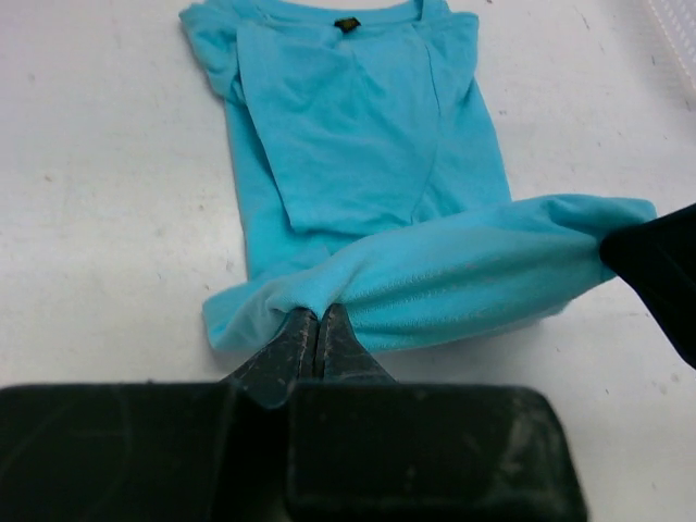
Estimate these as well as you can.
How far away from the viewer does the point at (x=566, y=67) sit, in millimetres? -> 412 millimetres
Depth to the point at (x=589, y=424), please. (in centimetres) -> 28.4 centimetres
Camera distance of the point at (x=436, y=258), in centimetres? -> 16.2 centimetres
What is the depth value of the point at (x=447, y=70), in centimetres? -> 36.2 centimetres
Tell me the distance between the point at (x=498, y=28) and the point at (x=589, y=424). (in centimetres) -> 36.0 centimetres
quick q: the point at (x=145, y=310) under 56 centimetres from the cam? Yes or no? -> yes
